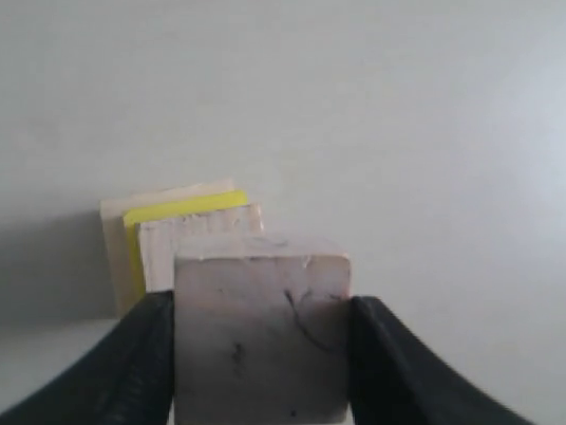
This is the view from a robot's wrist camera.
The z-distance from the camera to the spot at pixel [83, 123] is 37.0 cm.
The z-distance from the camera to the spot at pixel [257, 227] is 20.8 cm.
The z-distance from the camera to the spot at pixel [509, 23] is 47.2 cm.
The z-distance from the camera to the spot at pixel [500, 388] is 45.5 cm.
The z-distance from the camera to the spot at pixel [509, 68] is 47.1 cm.
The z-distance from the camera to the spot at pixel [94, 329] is 36.7 cm.
